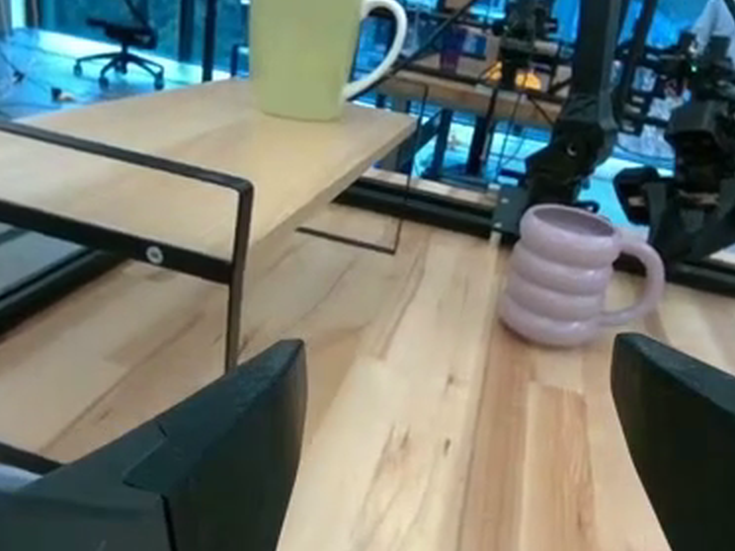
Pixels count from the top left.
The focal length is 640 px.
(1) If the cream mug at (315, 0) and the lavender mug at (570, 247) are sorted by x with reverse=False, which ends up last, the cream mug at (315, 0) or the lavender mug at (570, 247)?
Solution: the lavender mug
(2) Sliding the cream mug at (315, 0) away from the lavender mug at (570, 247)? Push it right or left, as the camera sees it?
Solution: left
